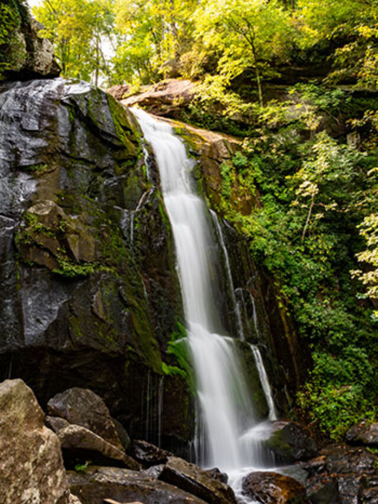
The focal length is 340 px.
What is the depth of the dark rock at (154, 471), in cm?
438.7
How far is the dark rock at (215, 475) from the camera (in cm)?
496.7
